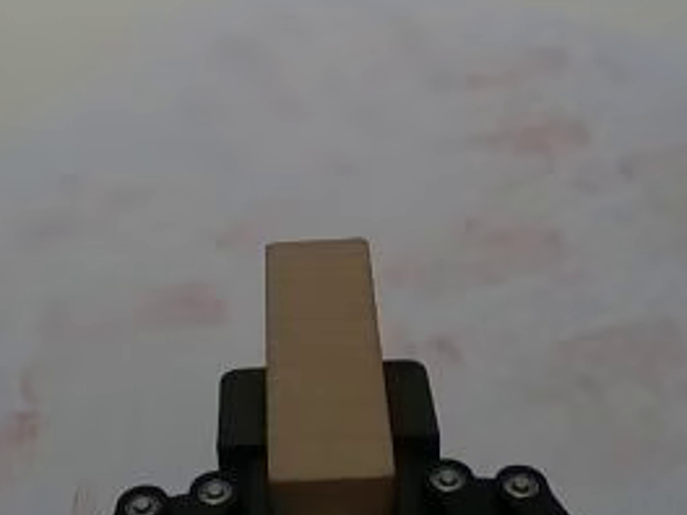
Measured from the camera, the farther of the point at (607, 433) and the point at (258, 22) is the point at (258, 22).
Relative to the camera, the point at (430, 188) sits at a depth of 10.1 inches.
In camera coordinates, the point at (399, 313) has a depth of 9.0 inches.
The depth at the point at (638, 102) is 10.9 inches.
From the point at (430, 188) to the point at (638, 102) it is 2.6 inches.
The point at (243, 9) sits 12.4 inches from the camera.
The distance from the point at (399, 313) to the point at (243, 9) is 5.2 inches.
From the lens, the point at (126, 170) is about 10.4 inches away.
